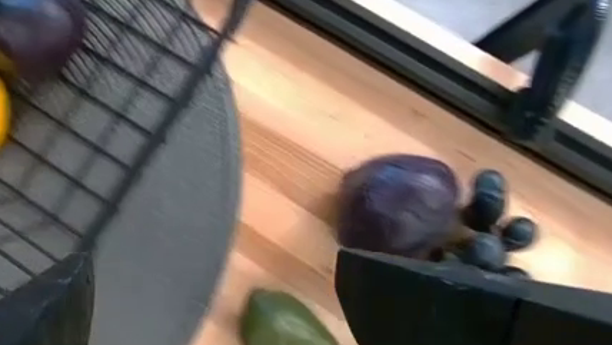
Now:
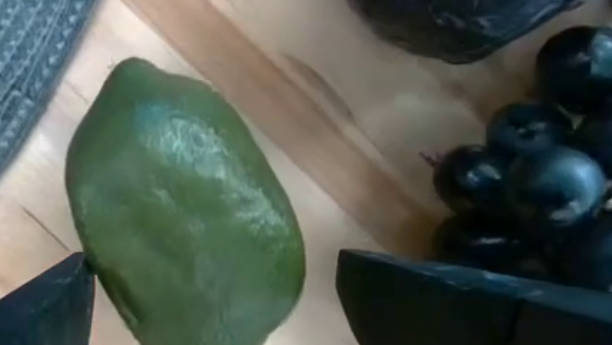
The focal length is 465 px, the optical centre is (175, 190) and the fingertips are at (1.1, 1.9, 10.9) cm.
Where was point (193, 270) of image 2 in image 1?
out of view
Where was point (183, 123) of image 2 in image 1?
[287, 317]
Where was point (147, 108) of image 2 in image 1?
[272, 313]
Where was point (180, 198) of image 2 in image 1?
out of view
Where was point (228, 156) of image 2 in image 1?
[310, 330]
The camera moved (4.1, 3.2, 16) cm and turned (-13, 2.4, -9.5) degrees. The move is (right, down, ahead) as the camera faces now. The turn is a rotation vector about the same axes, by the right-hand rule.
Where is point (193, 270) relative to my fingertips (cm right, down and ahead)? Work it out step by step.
Match in image 1: out of view, so can't triangulate
Depth by eye: about 9.5 cm
Right of the camera = (x - centre x) * depth / focal length = (193 - 175) * 9.5 / 465 = 0.4 cm
Down from the camera = (y - centre y) * depth / focal length = (270 - 190) * 9.5 / 465 = 1.6 cm
Offset = (right, down, depth) - fingertips = (0.4, 1.6, 9.5) - (1.1, 1.9, 10.9) = (-0.7, -0.3, -1.4) cm
Between the fingers? yes
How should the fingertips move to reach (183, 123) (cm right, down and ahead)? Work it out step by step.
Match in image 1: (287, 317)
Lens distortion: small
Without the rotation = (287, 317) rotated by (13, -2.4, 9.5) degrees = (250, 223)
Shift in y = 223 - 123 = 100 px
Pixels from centre = 223 - 190 = 33 px
Depth = (focal length * move down - pixels from centre * move ahead) / shift = (465 * 3.2 - 33 * 16) / 100 = (1488 - 528) / 100 = 960 / 100 = 9.6 cm
Right of the camera = (x - centre x) * depth / focal length = (183 - 175) * 9.6 / 465 = 0.2 cm
Down from the camera = (y - centre y) * depth / focal length = (123 - 190) * 9.6 / 465 = -1.4 cm
Offset = (right, down, depth) - fingertips = (0.2, -1.4, 9.6) - (1.1, 1.9, 10.9) = (-0.9, -3.3, -1.3) cm
Between the fingers? no
